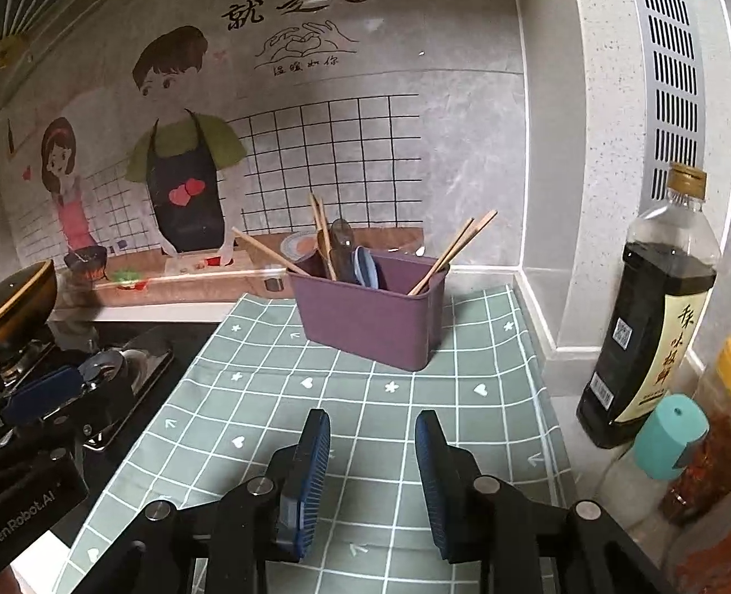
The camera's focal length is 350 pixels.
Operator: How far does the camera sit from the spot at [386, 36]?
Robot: about 14.3 in
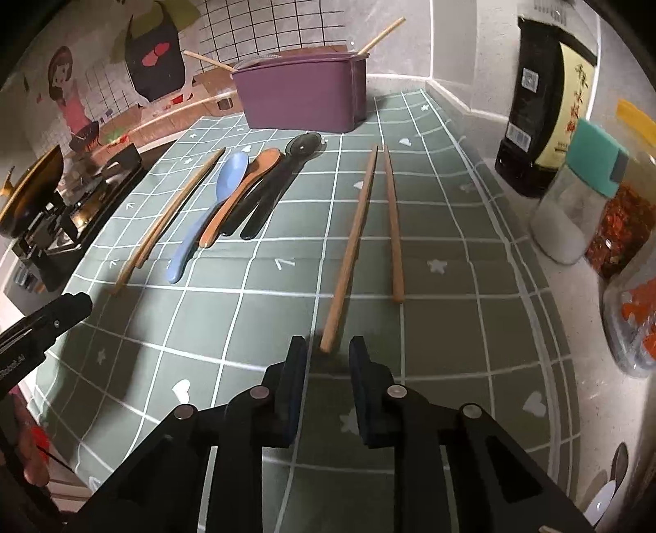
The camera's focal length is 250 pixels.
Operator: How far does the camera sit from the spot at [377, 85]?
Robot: about 13.5 in
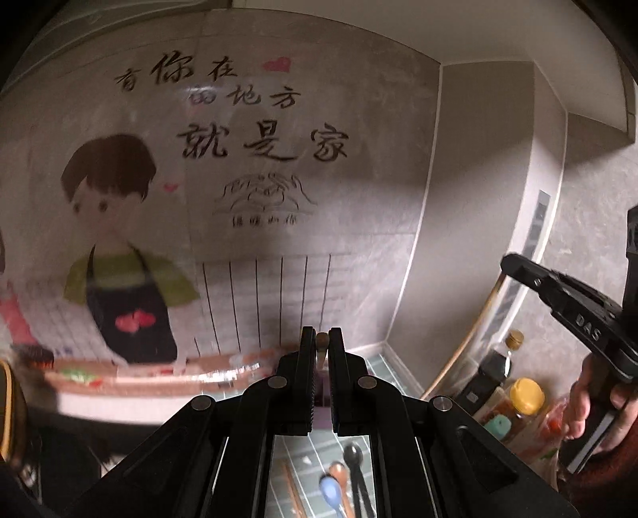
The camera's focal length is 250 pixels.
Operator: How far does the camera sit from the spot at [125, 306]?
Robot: about 12.2 in
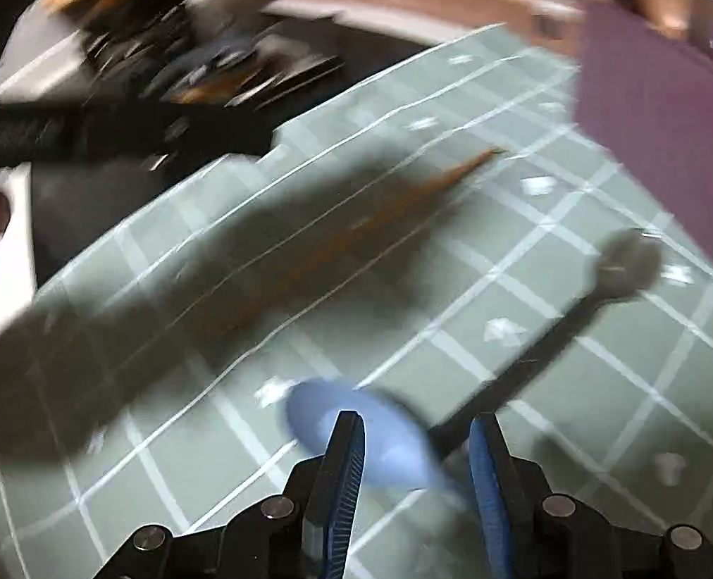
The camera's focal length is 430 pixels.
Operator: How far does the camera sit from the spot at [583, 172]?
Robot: about 9.7 in
